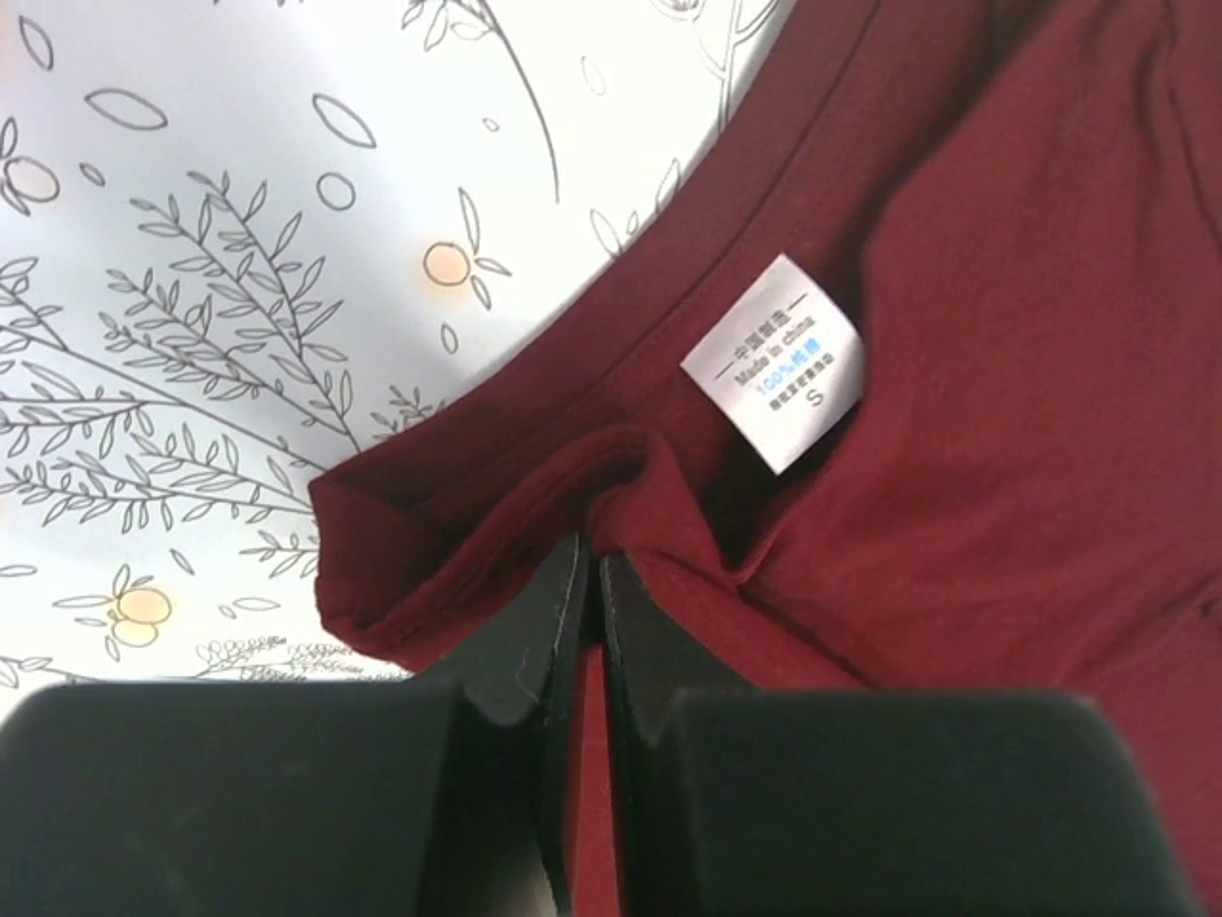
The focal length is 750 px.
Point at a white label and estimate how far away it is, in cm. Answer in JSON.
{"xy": [778, 363], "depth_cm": 15.4}
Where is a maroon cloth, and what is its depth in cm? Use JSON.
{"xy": [990, 176], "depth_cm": 15.5}
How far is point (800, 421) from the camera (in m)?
0.157
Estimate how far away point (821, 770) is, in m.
0.031
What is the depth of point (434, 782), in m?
0.031
